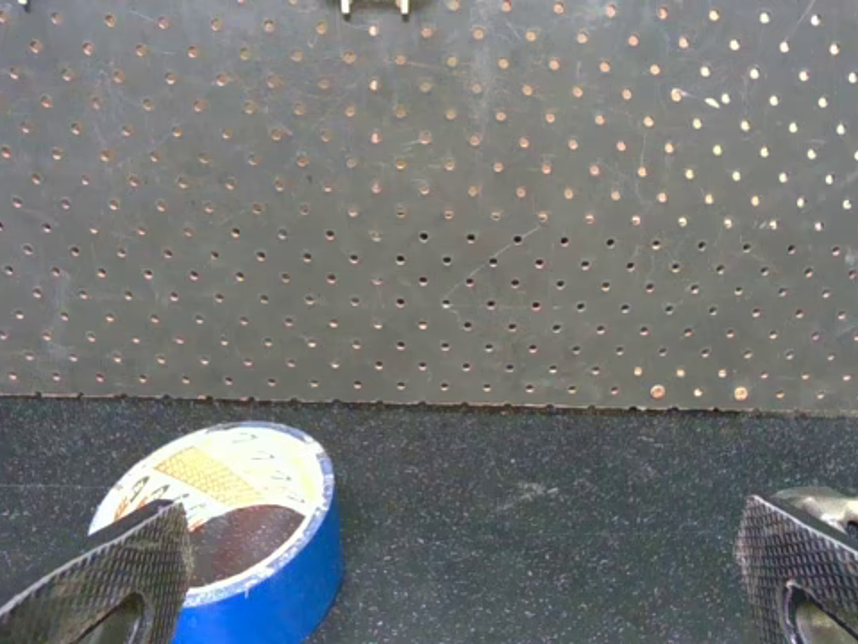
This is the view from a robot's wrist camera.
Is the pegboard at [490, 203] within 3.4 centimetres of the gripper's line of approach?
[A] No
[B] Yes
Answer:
[B] Yes
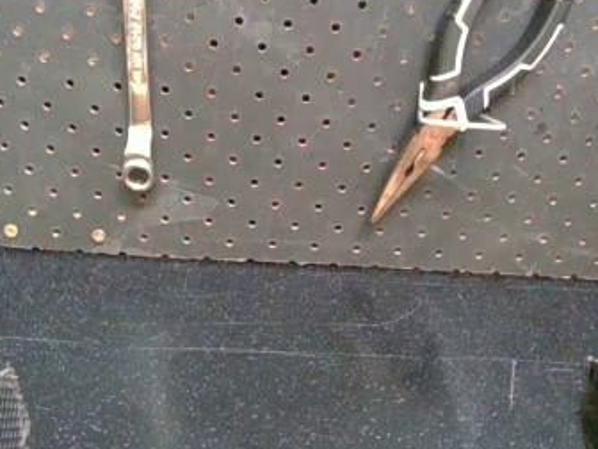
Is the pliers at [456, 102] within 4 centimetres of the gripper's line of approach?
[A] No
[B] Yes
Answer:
[A] No
